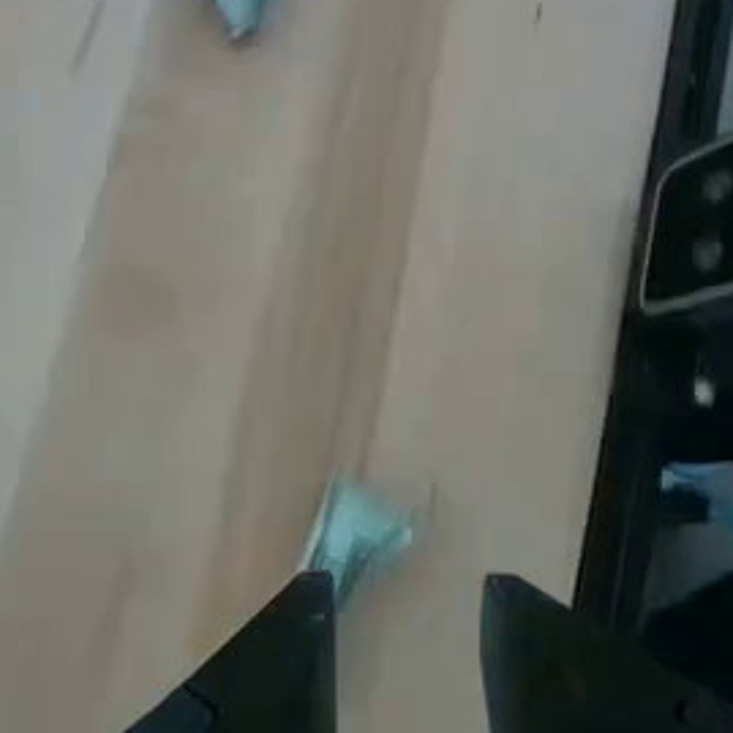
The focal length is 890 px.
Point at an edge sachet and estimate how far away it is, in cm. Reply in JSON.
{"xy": [361, 535], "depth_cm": 20.7}
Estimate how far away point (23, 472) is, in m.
0.19
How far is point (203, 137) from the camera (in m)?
0.21
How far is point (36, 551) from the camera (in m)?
0.19
